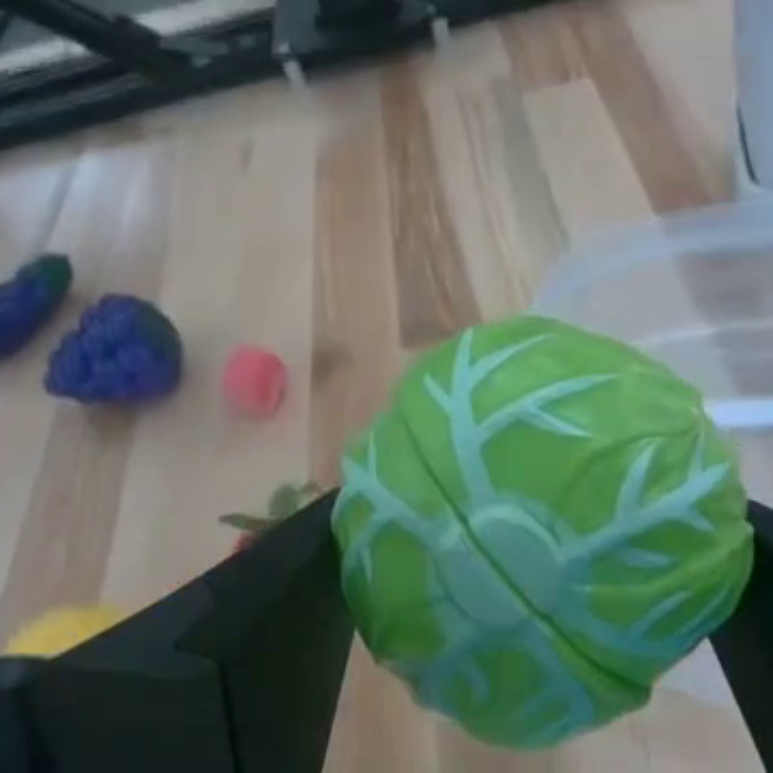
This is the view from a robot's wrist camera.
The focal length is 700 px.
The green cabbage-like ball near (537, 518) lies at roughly 0.075 metres from the camera.
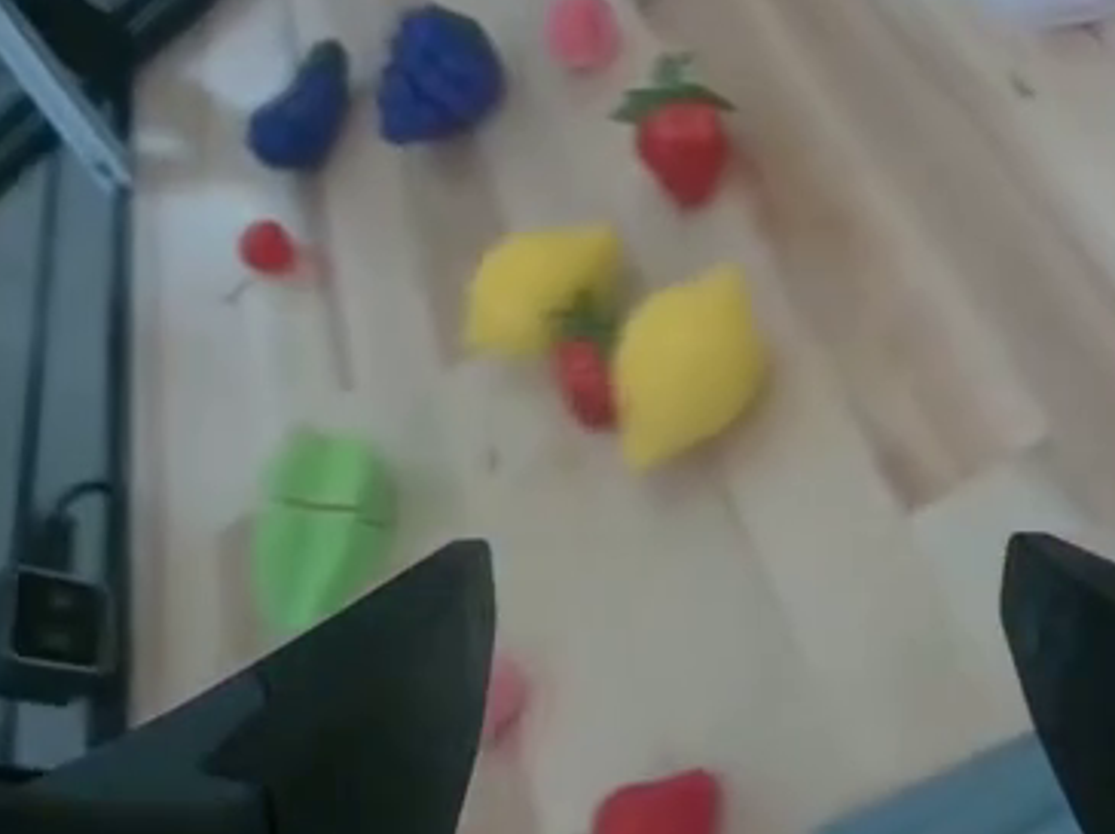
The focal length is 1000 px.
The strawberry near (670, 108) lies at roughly 0.343 metres from the camera.
